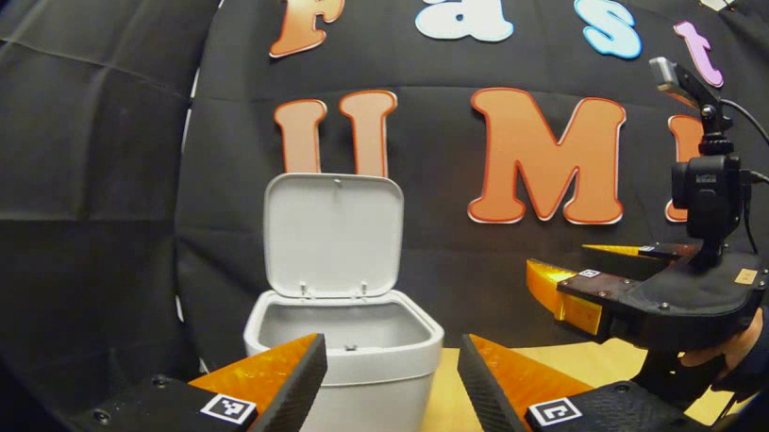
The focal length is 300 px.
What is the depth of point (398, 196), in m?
0.465
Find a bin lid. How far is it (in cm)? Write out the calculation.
Location: (335, 213)
Edge pixels: (264, 233), (401, 237)
Size in the image = √((401 - 264)² + (237 - 233)²) = 137 px
True size ≈ 20.9 cm
Distance from the camera = focal length · true size / size in the image = 300 · 20.9 / 137 = 45.8 cm
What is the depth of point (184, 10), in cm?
59.9
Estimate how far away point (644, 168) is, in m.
0.529
